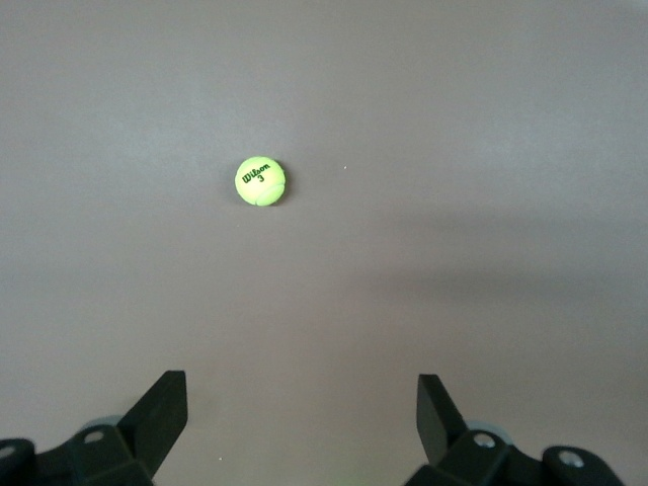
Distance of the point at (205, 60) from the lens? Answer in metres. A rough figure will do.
approximately 0.55 metres
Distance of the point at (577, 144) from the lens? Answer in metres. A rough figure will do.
approximately 0.57 metres
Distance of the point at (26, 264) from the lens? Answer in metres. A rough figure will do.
approximately 0.60 metres
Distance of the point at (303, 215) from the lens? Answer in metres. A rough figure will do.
approximately 0.59 metres
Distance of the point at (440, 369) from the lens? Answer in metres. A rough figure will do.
approximately 0.63 metres
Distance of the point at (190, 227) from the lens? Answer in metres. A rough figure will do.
approximately 0.59 metres
